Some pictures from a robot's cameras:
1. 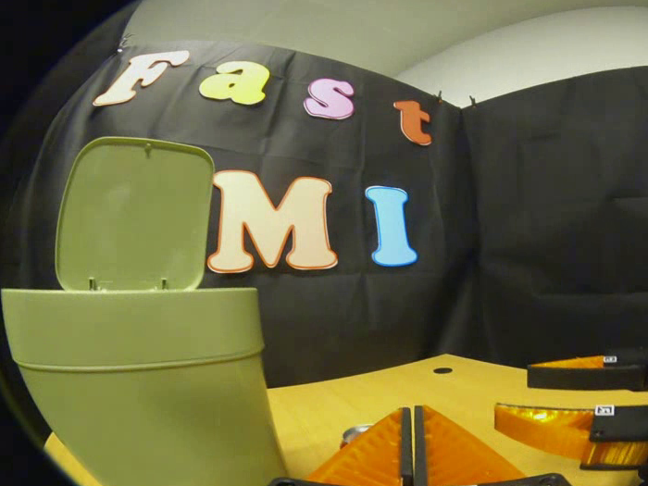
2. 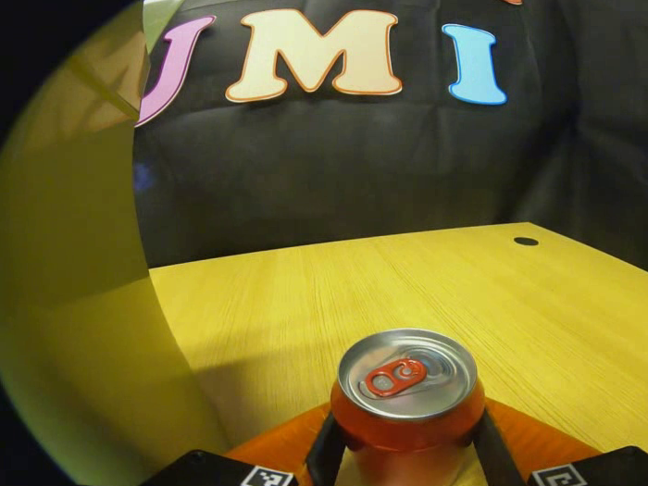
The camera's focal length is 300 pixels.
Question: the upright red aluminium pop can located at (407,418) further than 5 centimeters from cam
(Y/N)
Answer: Y

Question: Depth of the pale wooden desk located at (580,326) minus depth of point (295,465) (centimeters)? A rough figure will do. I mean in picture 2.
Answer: About 17 centimeters further away.

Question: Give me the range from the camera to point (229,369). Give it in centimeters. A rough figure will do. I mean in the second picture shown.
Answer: 26 centimeters, roughly.

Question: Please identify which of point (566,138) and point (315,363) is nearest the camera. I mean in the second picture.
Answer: Going with point (315,363).

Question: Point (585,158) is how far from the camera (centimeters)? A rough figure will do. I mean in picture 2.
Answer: 57 centimeters, roughly.

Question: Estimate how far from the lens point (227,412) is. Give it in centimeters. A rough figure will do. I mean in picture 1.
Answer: 16 centimeters.

